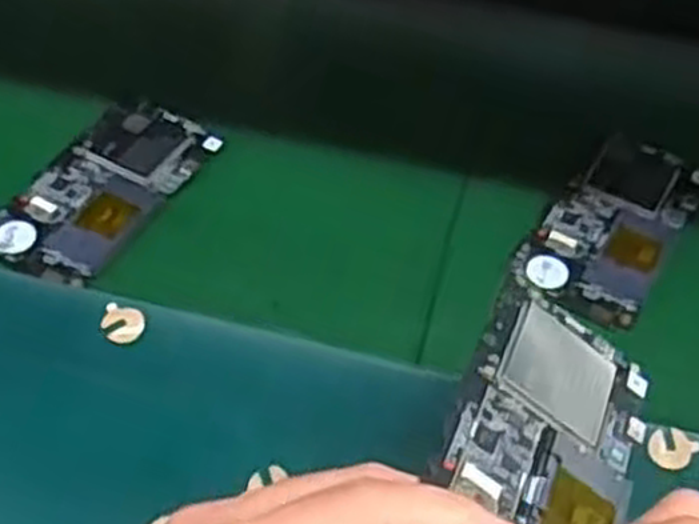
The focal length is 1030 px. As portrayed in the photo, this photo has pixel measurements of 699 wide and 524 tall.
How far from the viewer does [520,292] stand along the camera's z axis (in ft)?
1.19

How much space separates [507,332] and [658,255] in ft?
0.62

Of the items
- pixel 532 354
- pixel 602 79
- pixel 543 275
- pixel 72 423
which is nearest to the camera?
pixel 532 354

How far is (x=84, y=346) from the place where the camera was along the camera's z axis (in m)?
0.45

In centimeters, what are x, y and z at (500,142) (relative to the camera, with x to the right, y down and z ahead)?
(10.7, -8.5, 72.6)

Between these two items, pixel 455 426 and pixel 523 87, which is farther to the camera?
pixel 523 87

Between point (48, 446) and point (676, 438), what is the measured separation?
261 millimetres

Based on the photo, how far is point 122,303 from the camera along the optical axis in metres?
0.46

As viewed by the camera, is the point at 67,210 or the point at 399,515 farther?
the point at 67,210

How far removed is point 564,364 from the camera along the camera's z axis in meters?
0.35

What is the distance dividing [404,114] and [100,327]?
36.0cm

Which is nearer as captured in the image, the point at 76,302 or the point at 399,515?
the point at 399,515

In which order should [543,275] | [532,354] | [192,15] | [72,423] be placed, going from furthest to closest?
[192,15], [543,275], [72,423], [532,354]

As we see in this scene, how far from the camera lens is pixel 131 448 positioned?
1.372 feet

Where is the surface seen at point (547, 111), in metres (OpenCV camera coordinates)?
(0.139, -0.106, 0.719)

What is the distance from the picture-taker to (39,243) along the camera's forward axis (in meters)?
0.50

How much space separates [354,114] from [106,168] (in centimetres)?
26.9

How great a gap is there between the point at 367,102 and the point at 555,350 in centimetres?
43.9

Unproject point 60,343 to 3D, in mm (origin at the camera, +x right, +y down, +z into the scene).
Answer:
(-127, 36, 453)

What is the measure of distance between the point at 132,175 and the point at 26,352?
12.1 cm

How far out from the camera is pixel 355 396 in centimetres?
42.0

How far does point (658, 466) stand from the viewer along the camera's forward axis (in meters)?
0.42

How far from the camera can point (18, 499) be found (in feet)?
1.34
